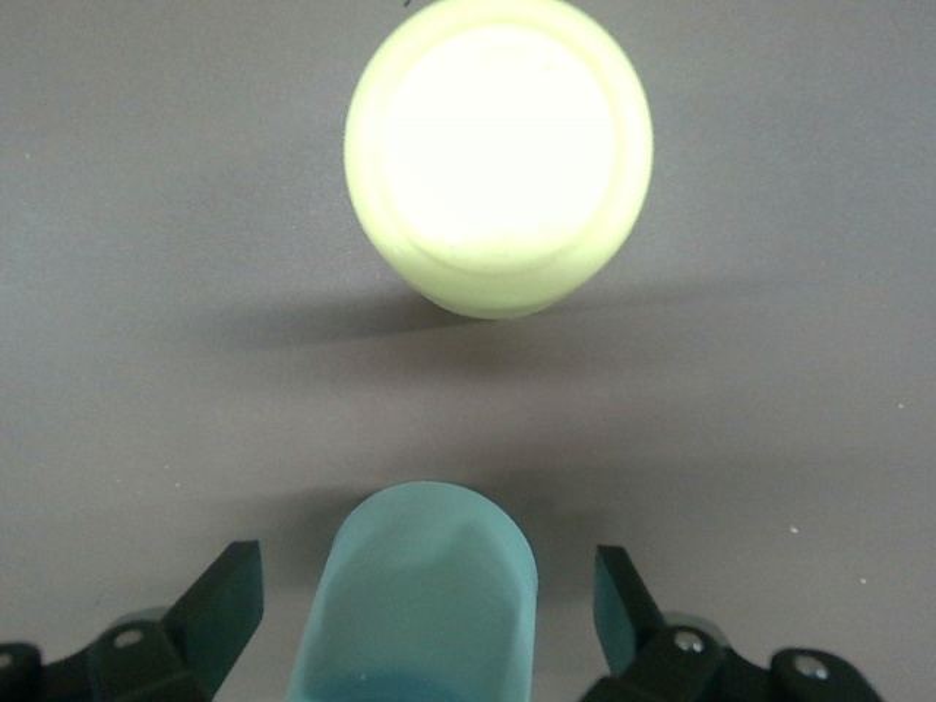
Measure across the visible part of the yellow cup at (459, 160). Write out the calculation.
True size ≈ 5.5 cm
Endpoints: (344, 160), (653, 160)
Apparent size = 653 − 344 = 309 px
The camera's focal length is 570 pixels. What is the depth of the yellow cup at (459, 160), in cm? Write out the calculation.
Depth = focal length × true size / apparent size = 570 × 5.5 / 309 = 10.1 cm
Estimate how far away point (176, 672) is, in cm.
9.8
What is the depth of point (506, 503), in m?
0.197
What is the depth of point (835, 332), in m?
0.184
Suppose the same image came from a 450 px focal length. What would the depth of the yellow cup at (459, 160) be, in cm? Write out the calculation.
Depth = focal length × true size / apparent size = 450 × 5.5 / 309 = 8.0 cm
